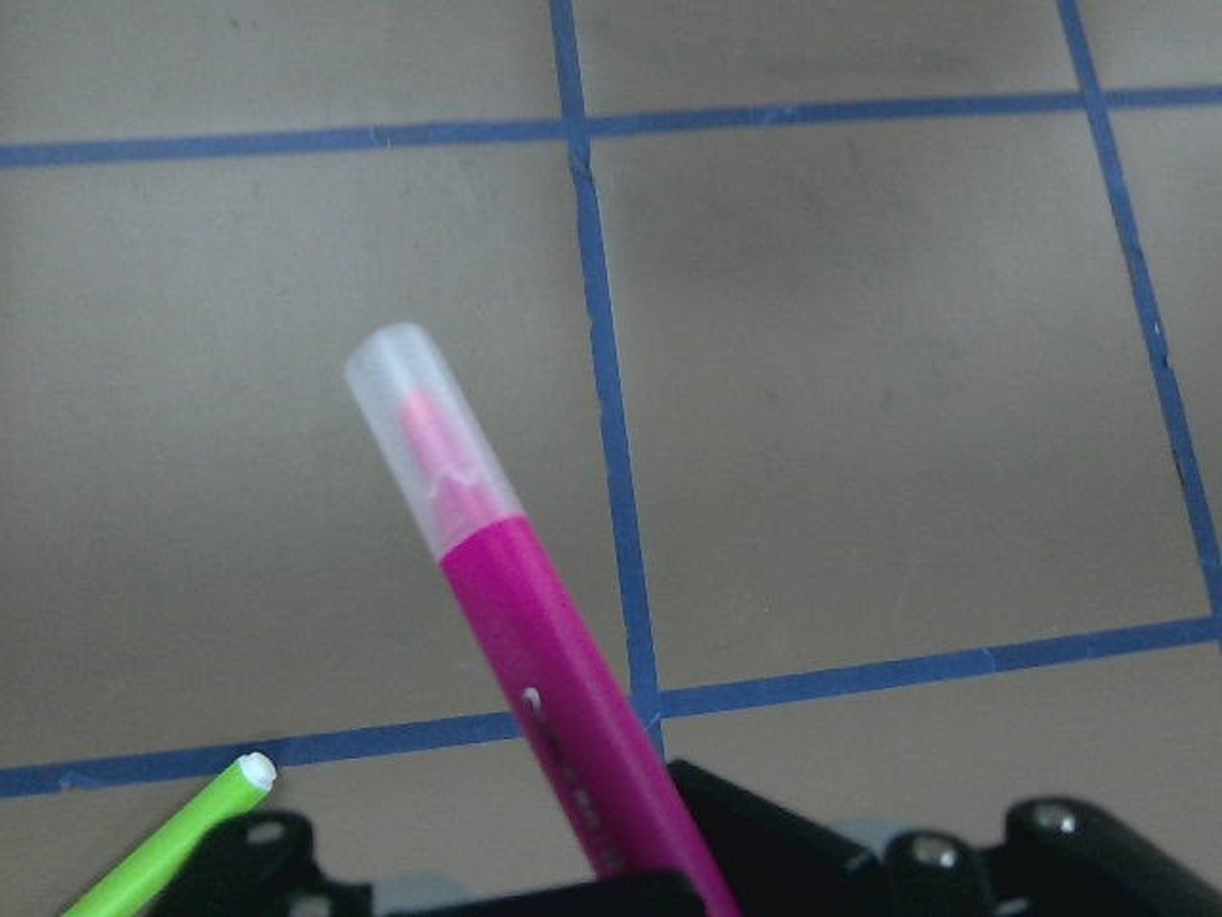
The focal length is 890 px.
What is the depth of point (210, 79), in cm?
36.8
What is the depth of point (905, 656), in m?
0.343
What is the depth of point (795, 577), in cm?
34.6
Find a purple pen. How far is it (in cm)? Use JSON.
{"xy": [617, 793], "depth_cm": 12.7}
